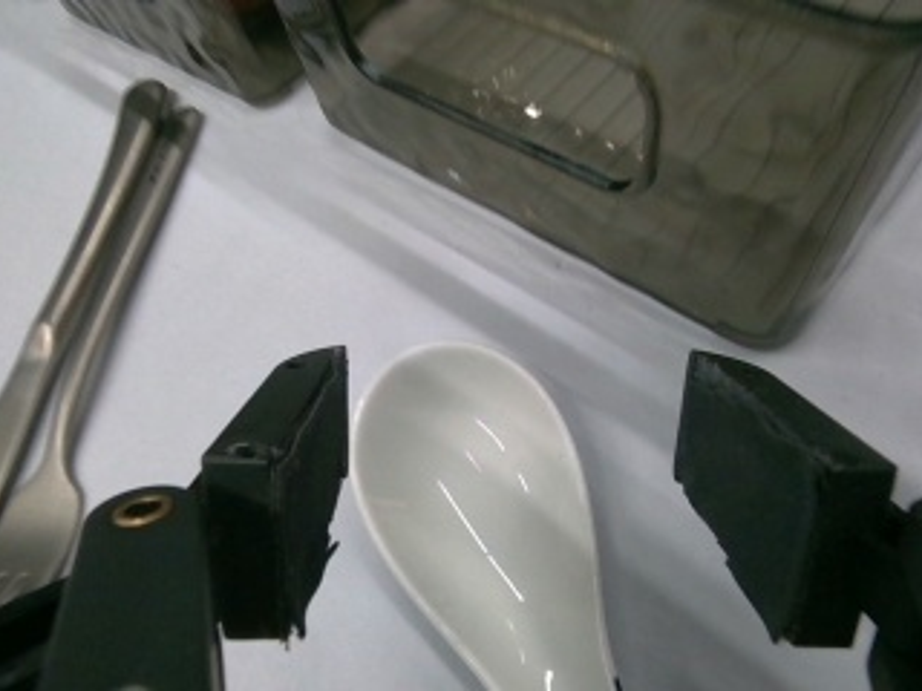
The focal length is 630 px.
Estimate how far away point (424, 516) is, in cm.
12.1
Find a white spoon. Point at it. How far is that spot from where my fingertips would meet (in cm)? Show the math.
Where the fingertips would meet: pixel (501, 382), depth ≈ 11.2 cm
White spoon: pixel (468, 479), depth ≈ 12.3 cm
Ahead = object depth - fingertip depth = 12.3 - 11.2 = 1.1 cm
Right of the fingertips ≈ -0.6 cm
Down from the fingertips ≈ 2.0 cm
Straight-line distance = √(ahead² + right² + down²) = √(1.1² + (-0.6)² + 2.0²) = 2.4 cm
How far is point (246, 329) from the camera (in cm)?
16.5
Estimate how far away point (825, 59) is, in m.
0.08
